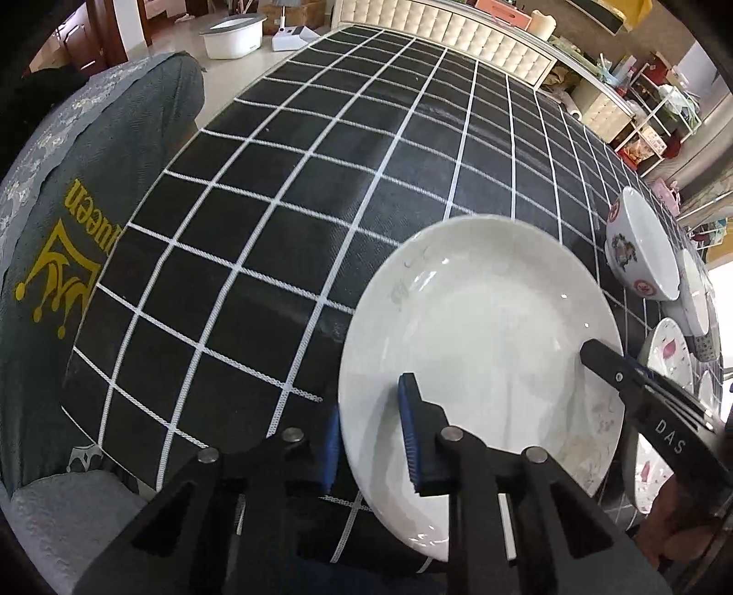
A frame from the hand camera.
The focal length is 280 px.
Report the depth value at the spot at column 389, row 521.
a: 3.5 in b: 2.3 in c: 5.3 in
a: 3.5 in
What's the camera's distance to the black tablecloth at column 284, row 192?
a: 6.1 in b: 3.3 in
a: 6.1 in
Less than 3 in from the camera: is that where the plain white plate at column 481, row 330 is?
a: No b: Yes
a: No
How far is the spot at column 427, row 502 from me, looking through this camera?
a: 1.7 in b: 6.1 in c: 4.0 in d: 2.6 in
c: 4.0 in
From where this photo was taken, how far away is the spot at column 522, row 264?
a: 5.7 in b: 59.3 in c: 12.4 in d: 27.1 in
a: 5.7 in
